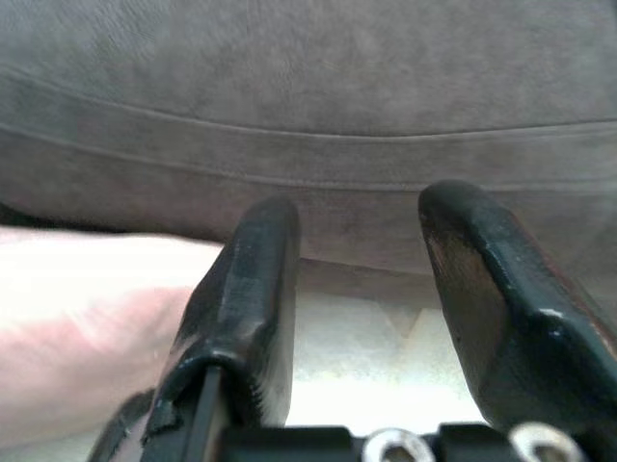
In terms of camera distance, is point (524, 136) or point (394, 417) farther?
point (394, 417)

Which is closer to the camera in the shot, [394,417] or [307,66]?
[307,66]

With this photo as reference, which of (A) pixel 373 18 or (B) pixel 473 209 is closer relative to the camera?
(B) pixel 473 209

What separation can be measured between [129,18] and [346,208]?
0.625 ft

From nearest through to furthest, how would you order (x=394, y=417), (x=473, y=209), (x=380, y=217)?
(x=473, y=209) → (x=380, y=217) → (x=394, y=417)

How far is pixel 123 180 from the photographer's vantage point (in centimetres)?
29.4

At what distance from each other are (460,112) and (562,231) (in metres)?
0.126

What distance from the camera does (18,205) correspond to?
0.341m

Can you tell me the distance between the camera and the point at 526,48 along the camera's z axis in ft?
0.815

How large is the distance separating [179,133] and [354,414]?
0.422 m

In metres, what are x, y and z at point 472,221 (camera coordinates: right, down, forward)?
(0.030, 0.000, 0.070)

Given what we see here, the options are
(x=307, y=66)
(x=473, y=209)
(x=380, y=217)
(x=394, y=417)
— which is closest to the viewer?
(x=473, y=209)

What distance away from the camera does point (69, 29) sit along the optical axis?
24.7 cm

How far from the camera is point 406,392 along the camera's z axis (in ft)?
1.736

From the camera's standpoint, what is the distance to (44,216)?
0.355 m

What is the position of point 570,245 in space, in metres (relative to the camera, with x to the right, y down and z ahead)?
(0.200, 0.016, 0.296)

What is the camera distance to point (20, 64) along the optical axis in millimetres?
250

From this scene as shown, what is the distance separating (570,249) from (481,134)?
0.131 metres

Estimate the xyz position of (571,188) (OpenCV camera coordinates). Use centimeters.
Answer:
(17.7, -2.4, 26.1)

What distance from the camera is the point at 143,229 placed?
35.0 centimetres

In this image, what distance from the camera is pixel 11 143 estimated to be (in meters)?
0.282

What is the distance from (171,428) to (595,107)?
29.9cm

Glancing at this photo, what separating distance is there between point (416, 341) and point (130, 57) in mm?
499
